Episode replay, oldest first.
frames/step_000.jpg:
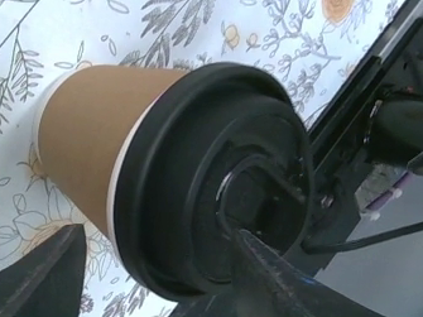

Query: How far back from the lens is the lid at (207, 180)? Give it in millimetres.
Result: It's 154 millimetres away.
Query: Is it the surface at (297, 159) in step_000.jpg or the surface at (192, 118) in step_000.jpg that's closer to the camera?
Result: The surface at (192, 118) in step_000.jpg is closest.
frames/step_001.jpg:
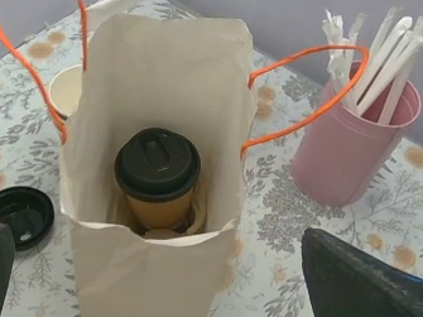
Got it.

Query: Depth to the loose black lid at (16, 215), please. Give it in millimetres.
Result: It's roughly 576 millimetres from the lens.
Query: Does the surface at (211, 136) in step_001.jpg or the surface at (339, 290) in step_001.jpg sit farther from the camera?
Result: The surface at (211, 136) in step_001.jpg is the farther one.
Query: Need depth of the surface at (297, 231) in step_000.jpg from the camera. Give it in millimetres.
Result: The camera is 190 millimetres from the surface at (297, 231) in step_000.jpg.
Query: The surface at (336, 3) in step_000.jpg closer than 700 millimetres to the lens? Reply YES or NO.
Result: YES
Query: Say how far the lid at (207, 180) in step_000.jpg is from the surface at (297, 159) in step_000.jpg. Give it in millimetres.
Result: 47 millimetres
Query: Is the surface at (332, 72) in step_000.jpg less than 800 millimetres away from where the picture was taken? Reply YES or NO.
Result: YES
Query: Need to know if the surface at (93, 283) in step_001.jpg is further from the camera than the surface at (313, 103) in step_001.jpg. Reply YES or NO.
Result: NO
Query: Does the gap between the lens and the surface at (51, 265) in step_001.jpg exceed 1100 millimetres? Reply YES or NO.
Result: NO
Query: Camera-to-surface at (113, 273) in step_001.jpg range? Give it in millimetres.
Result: Approximately 368 millimetres.
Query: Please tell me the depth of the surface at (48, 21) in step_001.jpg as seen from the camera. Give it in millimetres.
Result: Looks like 821 millimetres.
